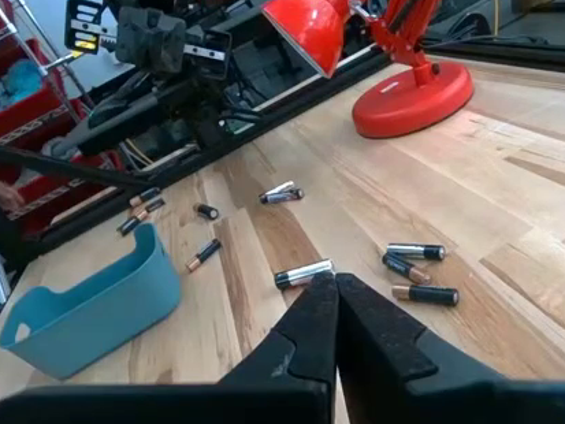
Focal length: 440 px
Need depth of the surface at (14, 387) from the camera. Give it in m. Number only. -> 0.431
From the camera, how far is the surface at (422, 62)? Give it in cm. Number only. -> 50.9
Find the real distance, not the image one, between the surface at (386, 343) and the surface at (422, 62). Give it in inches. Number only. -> 19.8
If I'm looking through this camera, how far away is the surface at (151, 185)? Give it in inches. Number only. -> 28.8
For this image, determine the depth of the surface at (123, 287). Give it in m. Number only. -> 0.364
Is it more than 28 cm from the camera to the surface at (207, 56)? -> yes
